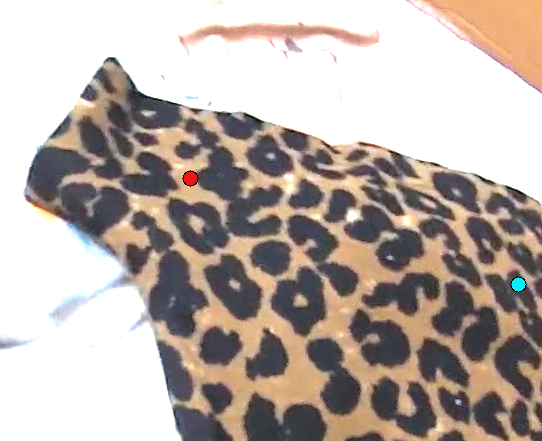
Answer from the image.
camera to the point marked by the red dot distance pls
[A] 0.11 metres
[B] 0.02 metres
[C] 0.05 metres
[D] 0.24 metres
D

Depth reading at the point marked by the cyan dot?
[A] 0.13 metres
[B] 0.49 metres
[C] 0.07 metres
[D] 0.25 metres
D

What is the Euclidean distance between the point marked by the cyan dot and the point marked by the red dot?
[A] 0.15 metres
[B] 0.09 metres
A

